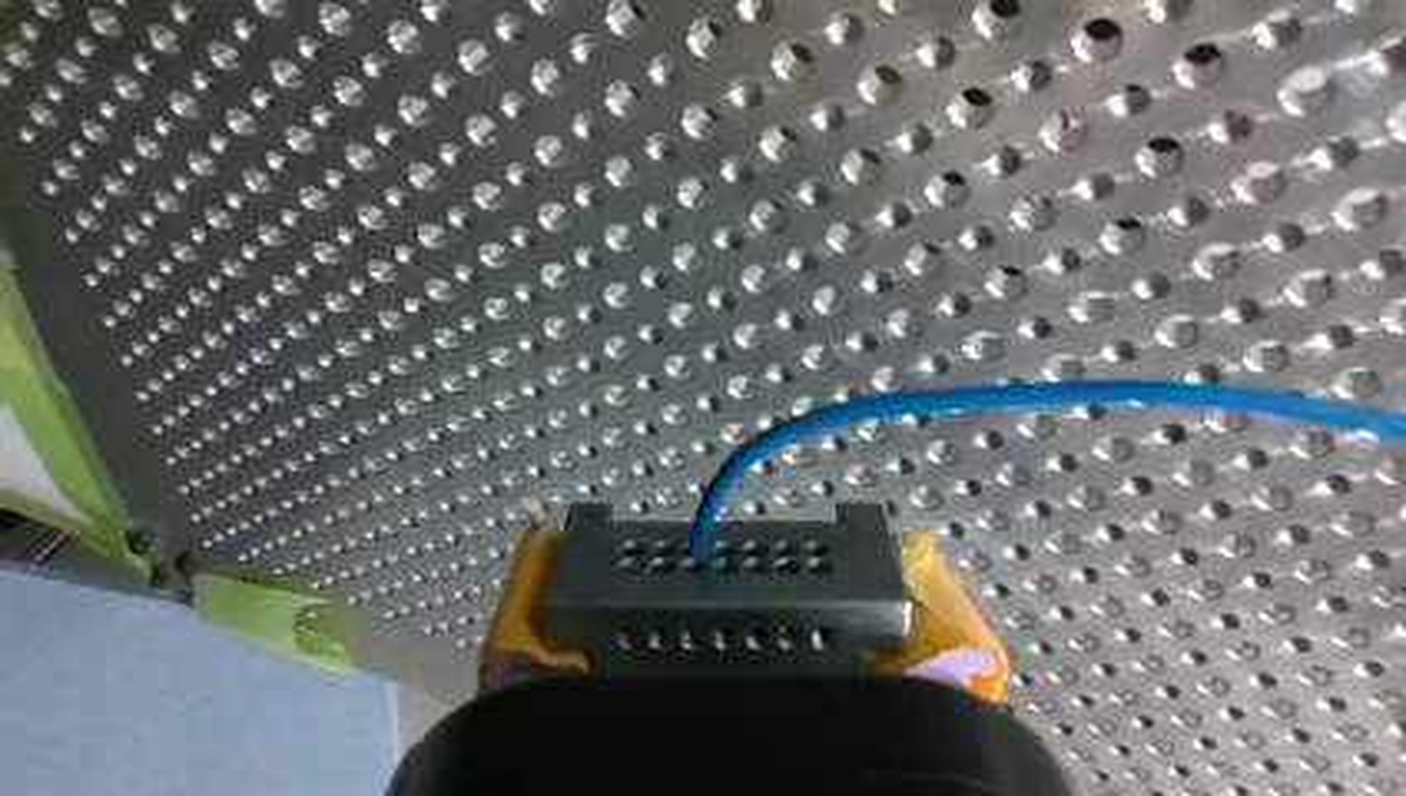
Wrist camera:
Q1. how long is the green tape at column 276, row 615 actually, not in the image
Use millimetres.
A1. 82 millimeters

